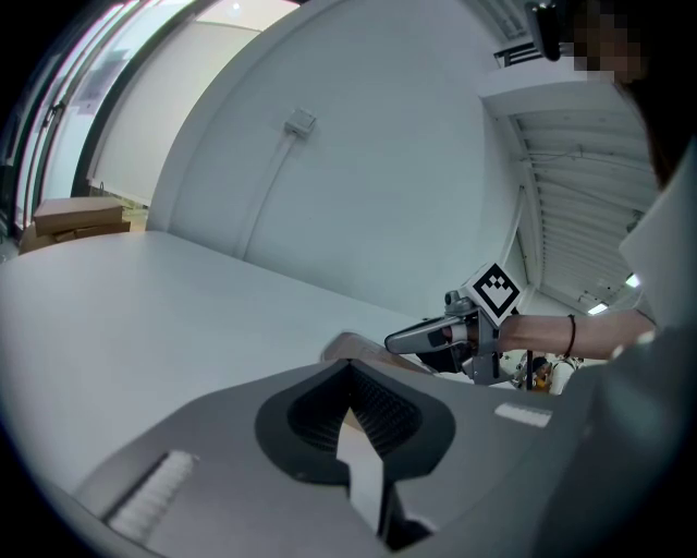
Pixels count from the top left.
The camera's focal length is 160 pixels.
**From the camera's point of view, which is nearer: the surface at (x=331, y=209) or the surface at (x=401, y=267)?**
the surface at (x=331, y=209)

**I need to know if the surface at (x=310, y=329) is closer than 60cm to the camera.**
yep

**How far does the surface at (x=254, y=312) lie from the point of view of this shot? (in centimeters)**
30.6cm

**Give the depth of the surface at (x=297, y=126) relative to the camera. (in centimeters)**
41.3cm

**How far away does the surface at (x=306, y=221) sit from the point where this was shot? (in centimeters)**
55.7cm

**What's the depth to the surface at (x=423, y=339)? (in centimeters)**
19.6cm

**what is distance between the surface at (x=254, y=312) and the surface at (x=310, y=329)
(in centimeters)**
12.6cm

